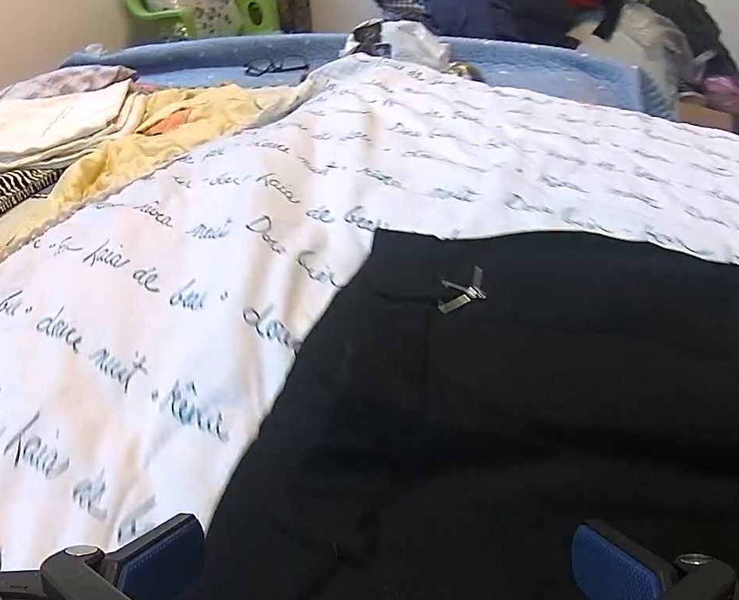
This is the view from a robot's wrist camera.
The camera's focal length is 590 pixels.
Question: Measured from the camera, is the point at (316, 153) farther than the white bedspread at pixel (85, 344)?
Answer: Yes

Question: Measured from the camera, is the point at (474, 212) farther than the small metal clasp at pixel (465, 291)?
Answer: Yes

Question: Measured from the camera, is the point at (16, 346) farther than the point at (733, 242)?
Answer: No

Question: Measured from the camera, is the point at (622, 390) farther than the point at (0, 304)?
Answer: No

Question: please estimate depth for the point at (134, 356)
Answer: 11.6 in, roughly.

